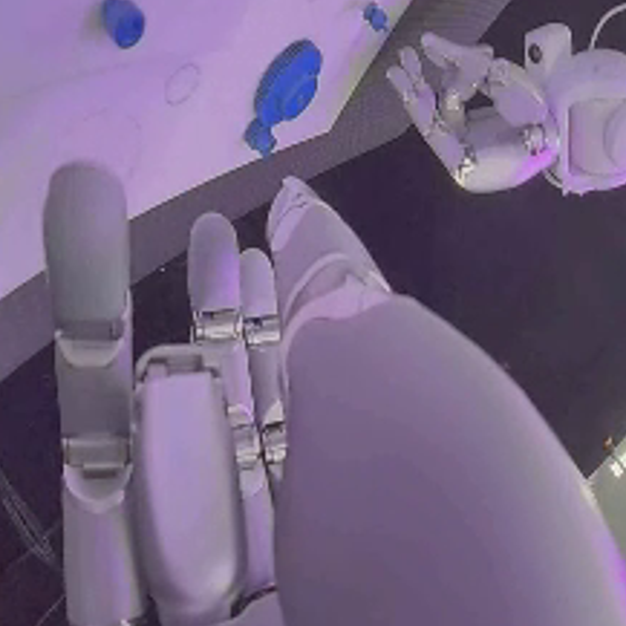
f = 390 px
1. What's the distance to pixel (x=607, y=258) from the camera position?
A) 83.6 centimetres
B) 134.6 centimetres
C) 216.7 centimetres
A) 83.6 centimetres
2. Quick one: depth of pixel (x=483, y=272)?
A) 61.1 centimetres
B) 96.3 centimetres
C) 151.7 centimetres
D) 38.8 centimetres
B) 96.3 centimetres
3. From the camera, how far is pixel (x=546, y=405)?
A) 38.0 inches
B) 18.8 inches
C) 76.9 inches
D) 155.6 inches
A) 38.0 inches
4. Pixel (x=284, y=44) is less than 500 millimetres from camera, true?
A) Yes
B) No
A) Yes
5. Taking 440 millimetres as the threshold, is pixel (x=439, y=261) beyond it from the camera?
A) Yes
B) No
A) Yes
